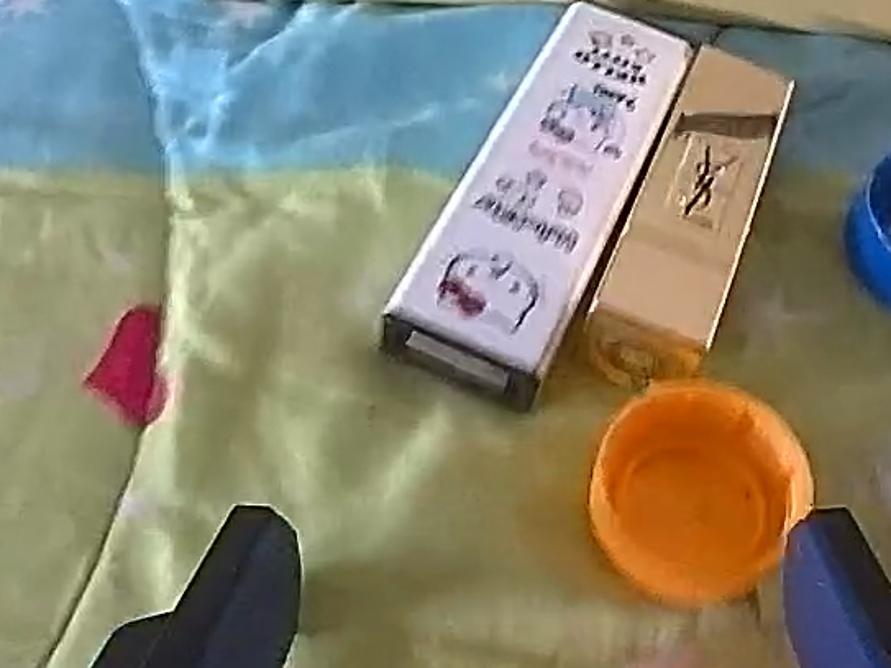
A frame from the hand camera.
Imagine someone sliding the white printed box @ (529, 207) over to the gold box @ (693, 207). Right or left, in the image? right
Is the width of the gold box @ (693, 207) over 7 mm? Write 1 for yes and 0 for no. 1
